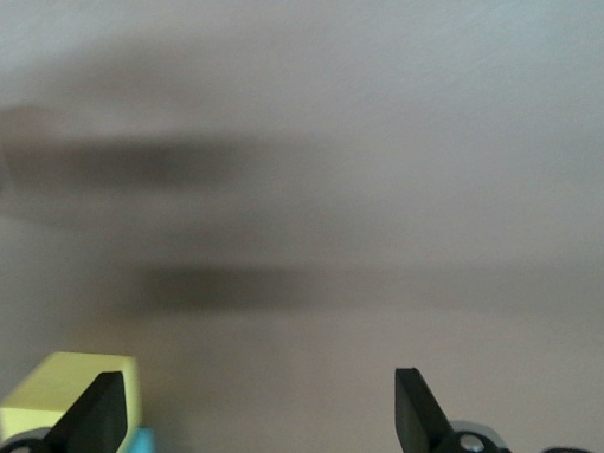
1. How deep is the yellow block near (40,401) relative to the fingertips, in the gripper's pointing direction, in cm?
11.3cm
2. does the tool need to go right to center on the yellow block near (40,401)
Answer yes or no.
No
